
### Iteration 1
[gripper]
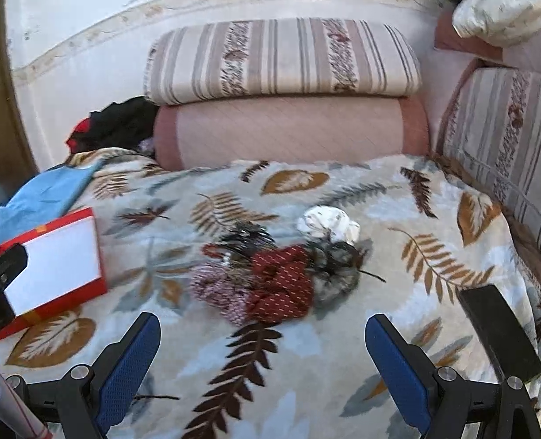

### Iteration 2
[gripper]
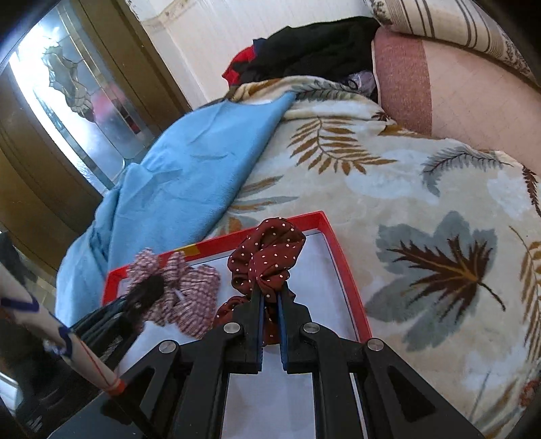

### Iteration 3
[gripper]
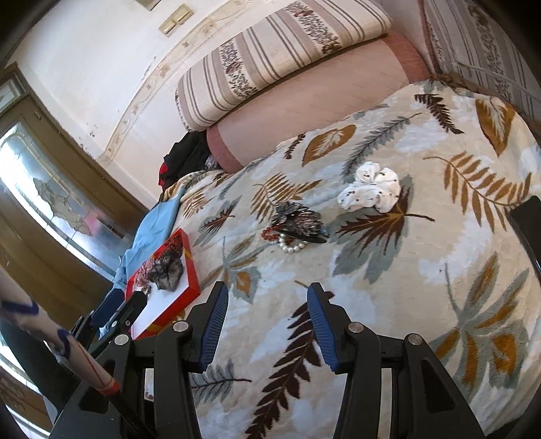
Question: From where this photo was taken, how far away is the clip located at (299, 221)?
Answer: ~28.9 centimetres

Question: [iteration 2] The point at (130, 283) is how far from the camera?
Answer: ~14.9 centimetres

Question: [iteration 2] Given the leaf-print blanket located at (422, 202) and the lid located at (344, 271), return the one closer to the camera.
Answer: The lid

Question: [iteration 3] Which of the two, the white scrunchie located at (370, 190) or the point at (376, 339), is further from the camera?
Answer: The white scrunchie located at (370, 190)

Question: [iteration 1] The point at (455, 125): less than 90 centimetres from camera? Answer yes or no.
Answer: Yes

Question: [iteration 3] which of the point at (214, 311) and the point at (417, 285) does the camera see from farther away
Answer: The point at (417, 285)

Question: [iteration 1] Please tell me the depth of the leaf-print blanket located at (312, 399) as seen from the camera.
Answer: ~21.4 centimetres

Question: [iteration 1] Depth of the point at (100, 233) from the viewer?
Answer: ~47.2 centimetres

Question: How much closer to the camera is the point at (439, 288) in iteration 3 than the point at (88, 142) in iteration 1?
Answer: 67.2 centimetres

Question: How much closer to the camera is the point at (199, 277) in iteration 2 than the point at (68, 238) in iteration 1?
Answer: 26.9 centimetres

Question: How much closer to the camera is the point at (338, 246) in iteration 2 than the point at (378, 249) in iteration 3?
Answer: 7.0 centimetres

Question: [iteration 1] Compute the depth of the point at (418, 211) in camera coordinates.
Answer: ~46.5 centimetres

